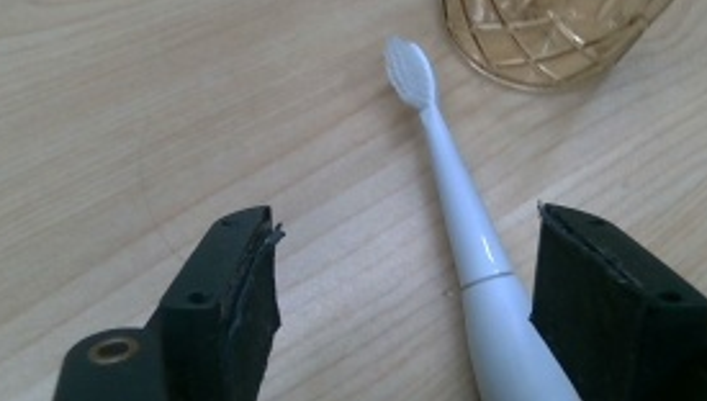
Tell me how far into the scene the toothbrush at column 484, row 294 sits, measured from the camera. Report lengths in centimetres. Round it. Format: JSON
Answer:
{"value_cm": 16}
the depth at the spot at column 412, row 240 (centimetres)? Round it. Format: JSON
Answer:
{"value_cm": 17}
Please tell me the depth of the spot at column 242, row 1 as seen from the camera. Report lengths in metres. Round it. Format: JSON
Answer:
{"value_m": 0.20}
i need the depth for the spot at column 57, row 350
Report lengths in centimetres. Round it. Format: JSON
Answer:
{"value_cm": 16}
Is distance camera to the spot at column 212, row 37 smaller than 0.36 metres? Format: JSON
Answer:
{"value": true}
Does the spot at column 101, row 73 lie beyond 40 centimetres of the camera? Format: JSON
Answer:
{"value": false}
